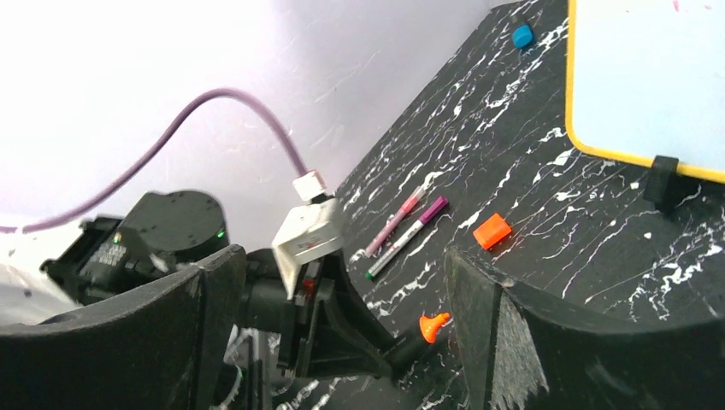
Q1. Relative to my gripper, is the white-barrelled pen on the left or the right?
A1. Right

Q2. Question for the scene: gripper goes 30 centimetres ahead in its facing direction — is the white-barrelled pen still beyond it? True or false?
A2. False

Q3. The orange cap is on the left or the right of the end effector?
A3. Right

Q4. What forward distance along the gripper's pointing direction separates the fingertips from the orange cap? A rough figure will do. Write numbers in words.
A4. Thirteen centimetres

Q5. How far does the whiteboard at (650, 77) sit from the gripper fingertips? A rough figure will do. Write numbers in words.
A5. Twenty-five centimetres

